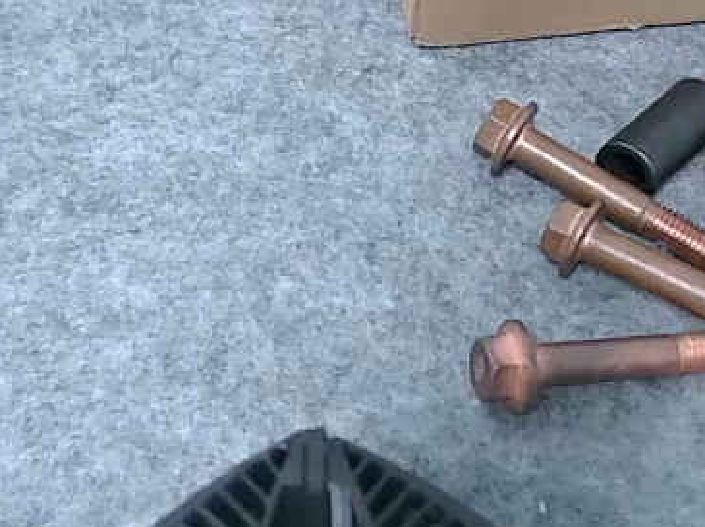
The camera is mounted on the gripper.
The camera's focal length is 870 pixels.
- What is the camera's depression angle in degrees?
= 57
